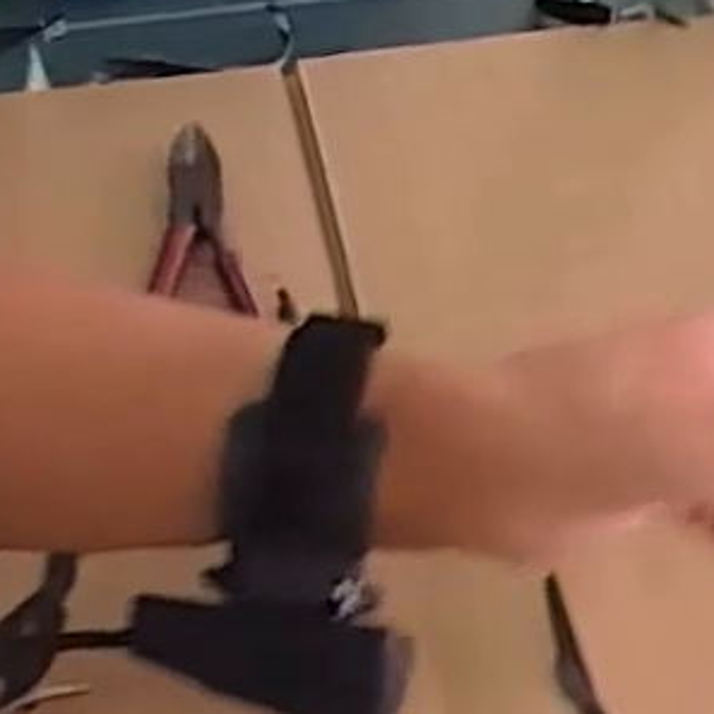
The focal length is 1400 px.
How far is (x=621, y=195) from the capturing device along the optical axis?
0.564 meters

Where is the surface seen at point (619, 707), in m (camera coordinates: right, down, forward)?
(0.076, 0.102, 0.415)

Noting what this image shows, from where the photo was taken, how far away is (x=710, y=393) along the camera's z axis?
341 millimetres

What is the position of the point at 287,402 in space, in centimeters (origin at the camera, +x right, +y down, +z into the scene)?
(-1.7, 1.1, 34.1)

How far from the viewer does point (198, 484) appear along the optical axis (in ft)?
1.204

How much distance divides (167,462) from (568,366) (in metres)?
0.106

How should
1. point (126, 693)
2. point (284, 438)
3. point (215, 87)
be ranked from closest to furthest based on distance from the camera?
point (284, 438) < point (126, 693) < point (215, 87)

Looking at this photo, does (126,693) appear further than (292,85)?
No

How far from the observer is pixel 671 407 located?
0.341 metres

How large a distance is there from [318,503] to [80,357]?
7.0cm

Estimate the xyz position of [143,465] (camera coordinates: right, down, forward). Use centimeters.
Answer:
(-5.5, 2.7, 36.5)

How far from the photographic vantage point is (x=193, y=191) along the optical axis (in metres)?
0.497

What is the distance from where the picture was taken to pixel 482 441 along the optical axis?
334 millimetres

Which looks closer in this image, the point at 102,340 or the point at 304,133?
the point at 102,340

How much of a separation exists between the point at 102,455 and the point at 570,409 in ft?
0.392

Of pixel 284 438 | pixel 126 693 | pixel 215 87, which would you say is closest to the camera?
pixel 284 438

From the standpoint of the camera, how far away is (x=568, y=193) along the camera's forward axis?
0.562 meters

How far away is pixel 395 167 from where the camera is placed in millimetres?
564

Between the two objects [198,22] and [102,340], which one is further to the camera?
[198,22]

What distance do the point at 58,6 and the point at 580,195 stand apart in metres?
0.230

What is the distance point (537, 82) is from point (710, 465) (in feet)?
0.854

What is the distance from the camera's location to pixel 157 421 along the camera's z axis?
0.362m

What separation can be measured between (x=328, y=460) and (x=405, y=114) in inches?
9.96
